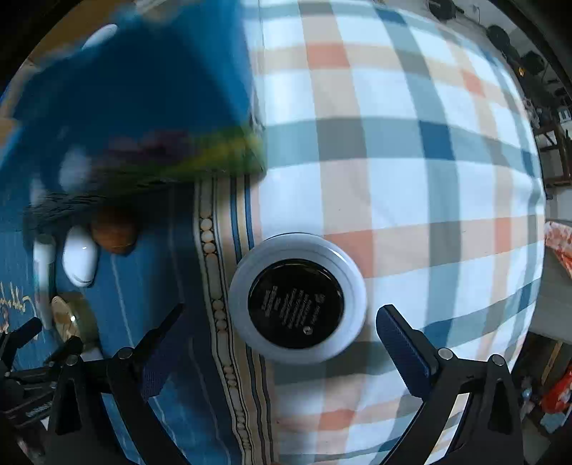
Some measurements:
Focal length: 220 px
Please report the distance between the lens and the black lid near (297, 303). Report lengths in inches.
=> about 4.3in
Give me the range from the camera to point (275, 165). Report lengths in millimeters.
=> about 126mm
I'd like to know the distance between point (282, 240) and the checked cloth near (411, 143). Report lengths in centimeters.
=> about 10.8cm
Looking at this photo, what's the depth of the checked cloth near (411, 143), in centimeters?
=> about 11.9cm
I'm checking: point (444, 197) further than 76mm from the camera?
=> yes
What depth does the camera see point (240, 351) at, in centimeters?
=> about 13.9cm
